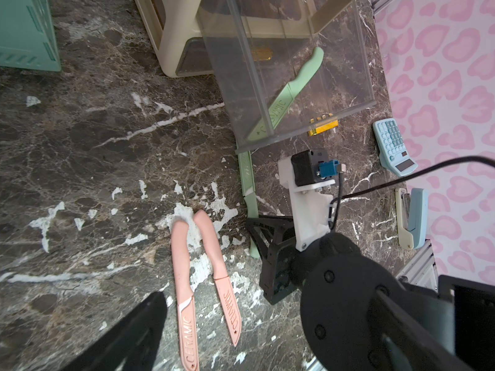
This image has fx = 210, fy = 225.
From the fingertips, how far forward (along the gripper axis) is the mint green fruit knife? Use a full sentence.
=> The forward distance from the fingertips along the gripper's pointing direction to the mint green fruit knife is 0.215 metres.
Gripper vs the mint green fruit knife in the camera picture: move up or move down to point straight at it? Use a full sentence.
=> In the camera picture, the vertical way to aim at the mint green fruit knife is up.
Does the mint green fruit knife lie on the left-hand or right-hand side of the gripper? Use a full sentence.
=> The mint green fruit knife lies to the gripper's right.
